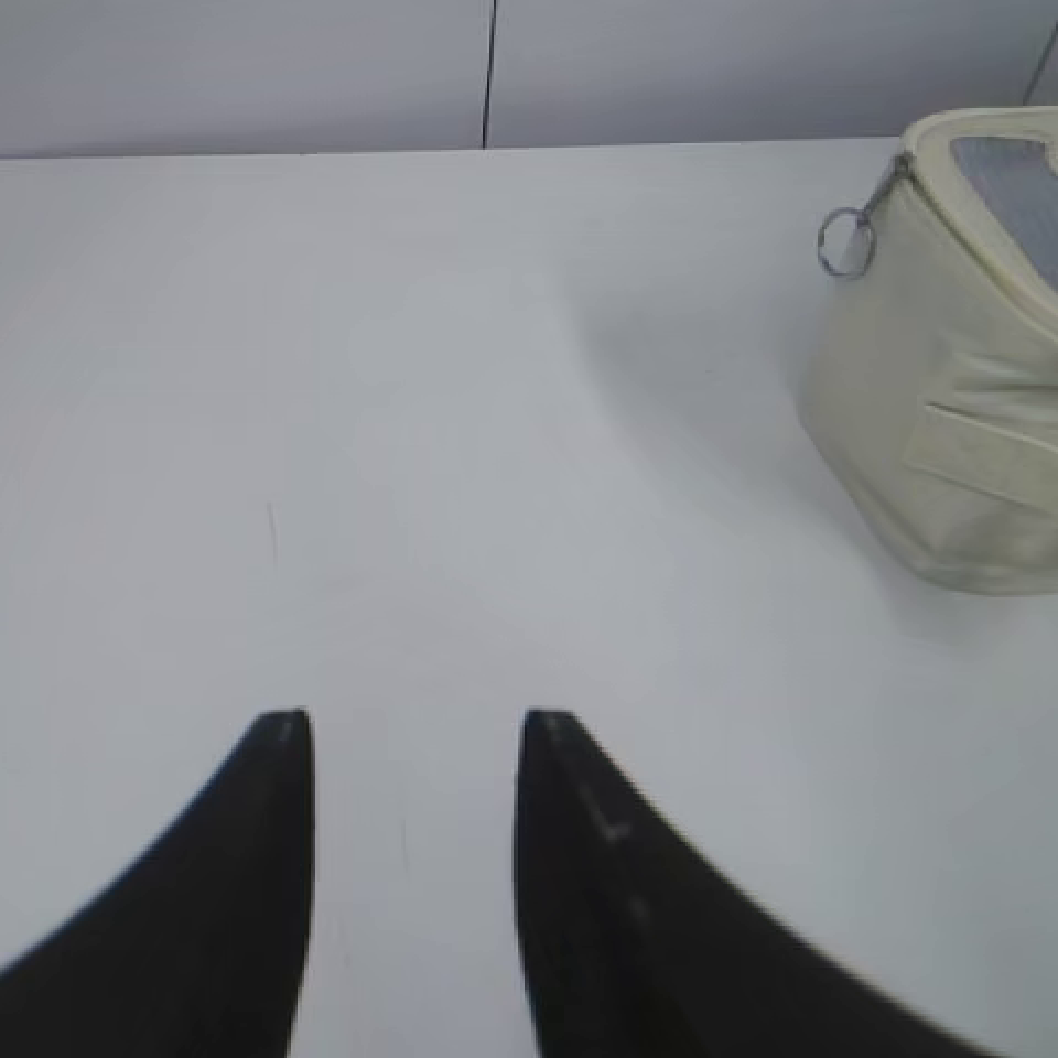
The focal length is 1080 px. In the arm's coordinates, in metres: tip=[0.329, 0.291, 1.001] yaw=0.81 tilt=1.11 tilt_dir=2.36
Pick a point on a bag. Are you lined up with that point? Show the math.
Bag: pixel (973, 375)
Spot straight below the gripper: below the picture
Error right in the picture ≈ 0.209 m
Error up in the picture ≈ 0.240 m
Picture right, in the arm's axes = (cos(yaw), sin(yaw)) = (cos(0.81), sin(0.81)) = (0.689, 0.724)
Picture up, in the arm's axes = (-sin(yaw), cos(yaw)) = (-0.724, 0.689)
Move = error right * picture right + error up * picture up = 0.209 * (0.689, 0.724) + 0.240 * (-0.724, 0.689) = (-0.030, 0.317) m
Target = tip + move = (0.329, 0.291) + (-0.030, 0.317) = (0.299, 0.608) m
Length of the move = sqrt((-0.030)^2 + 0.317^2) = 0.318 m
Lined up (within 0.02 m)? 0.318 >= 0.02, so no
